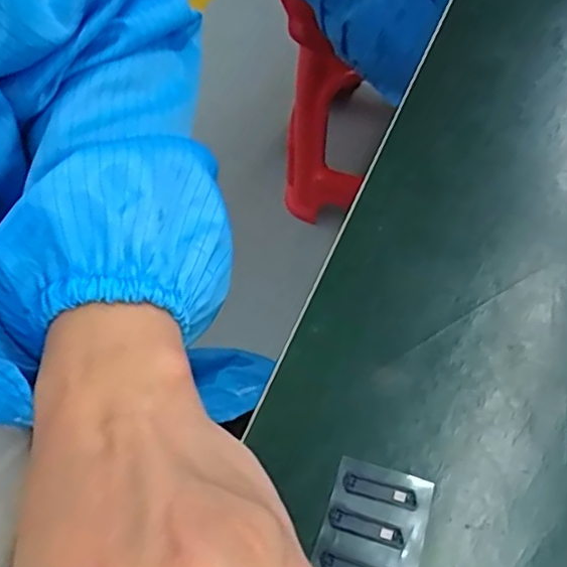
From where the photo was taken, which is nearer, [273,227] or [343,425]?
[343,425]

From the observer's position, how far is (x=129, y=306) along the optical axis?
0.816 feet

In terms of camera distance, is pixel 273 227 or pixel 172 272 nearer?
pixel 172 272

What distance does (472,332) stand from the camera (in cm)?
26.0

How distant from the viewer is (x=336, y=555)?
0.228m

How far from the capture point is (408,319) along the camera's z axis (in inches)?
10.52

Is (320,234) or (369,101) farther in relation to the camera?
(369,101)

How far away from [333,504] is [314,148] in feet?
2.929

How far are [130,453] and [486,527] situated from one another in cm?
12.4

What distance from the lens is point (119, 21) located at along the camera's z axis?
0.293 m

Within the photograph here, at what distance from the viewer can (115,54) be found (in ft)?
0.994

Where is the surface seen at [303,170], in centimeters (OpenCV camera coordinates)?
(3.7, -19.9, 113.8)

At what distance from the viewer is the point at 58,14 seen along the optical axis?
0.273m

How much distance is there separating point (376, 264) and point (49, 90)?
0.544 feet

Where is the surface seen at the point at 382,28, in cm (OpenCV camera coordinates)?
(11.5, -29.6, 73.9)

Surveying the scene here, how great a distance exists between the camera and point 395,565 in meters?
0.224

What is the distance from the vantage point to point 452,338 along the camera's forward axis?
26.0 cm

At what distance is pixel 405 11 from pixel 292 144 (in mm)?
448

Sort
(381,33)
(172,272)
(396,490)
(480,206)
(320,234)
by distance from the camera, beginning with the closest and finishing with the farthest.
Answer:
(396,490) < (172,272) < (480,206) < (381,33) < (320,234)

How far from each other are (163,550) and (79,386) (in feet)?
0.239

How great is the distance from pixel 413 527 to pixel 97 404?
11.7cm

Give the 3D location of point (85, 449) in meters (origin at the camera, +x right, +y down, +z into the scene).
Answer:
(-0.063, 0.053, 0.216)

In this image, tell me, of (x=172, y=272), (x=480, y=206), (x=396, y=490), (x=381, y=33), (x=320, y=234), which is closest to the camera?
(x=396, y=490)
